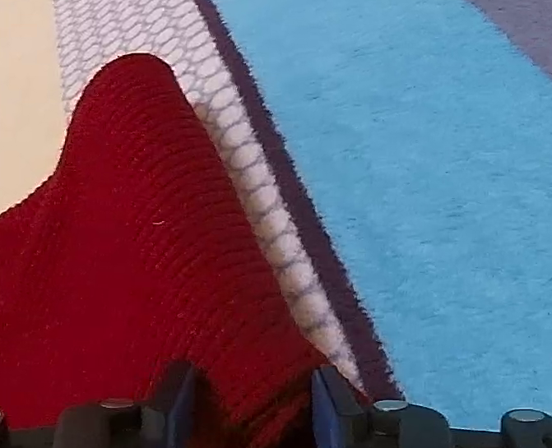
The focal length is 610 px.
In this image, which is closer: the spot at pixel 296,36 or the spot at pixel 113,153?
A. the spot at pixel 296,36
B. the spot at pixel 113,153
=> B
How far away from the viewer does the spot at pixel 17,108 sit?
A. 20.5 cm
B. 40.9 cm
=> B
I'd like the distance from the camera to the spot at pixel 373,197.
A. 43.2 cm
B. 22.0 cm
=> B
How far does the spot at pixel 410,95 lie from the point of view of this shot?
A. 37.6 cm
B. 60.2 cm
C. 23.5 cm
=> C
If I drew a straight line from the spot at pixel 17,108 to the spot at pixel 373,197, how long would it be?
A. 45.1 cm
B. 29.9 cm
=> B
distance camera the spot at pixel 346,174
A. 12.9 cm
B. 23.2 cm
=> B
How much distance separates the camera from the spot at pixel 514,66?
A. 15.2 cm
B. 10.8 cm
C. 21.6 cm
=> C
